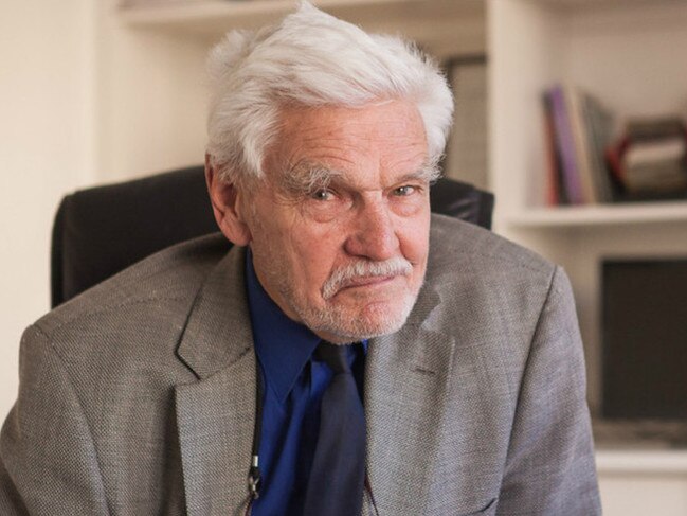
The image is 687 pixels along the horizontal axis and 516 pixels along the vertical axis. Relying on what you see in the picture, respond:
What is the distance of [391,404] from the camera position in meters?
1.44

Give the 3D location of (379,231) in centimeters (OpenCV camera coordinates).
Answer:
(4, -3, 134)

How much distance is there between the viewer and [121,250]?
5.40 feet

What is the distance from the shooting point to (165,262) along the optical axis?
155 centimetres

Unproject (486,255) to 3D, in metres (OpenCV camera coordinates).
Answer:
(0.18, 0.00, 1.55)

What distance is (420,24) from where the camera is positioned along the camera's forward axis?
2.85 metres

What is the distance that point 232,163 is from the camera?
145cm

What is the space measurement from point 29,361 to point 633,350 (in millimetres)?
1588

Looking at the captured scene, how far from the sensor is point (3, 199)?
2.51 m

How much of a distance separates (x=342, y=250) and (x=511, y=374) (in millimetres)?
279

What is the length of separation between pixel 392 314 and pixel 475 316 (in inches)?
6.8

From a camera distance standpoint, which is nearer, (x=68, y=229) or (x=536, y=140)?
(x=68, y=229)

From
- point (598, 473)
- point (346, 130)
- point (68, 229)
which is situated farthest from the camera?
point (598, 473)

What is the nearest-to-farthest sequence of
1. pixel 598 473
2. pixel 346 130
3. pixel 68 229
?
pixel 346 130 → pixel 68 229 → pixel 598 473

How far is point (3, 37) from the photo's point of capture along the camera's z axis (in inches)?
99.9

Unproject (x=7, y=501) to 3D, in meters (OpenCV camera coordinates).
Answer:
(-0.39, 0.28, 1.39)

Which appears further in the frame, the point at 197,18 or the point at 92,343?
the point at 197,18

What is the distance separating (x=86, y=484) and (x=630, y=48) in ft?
6.18

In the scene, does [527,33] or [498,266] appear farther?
[527,33]

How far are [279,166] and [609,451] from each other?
130 cm

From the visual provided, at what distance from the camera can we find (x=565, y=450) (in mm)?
1471

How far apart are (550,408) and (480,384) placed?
95 mm

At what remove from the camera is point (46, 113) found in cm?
268
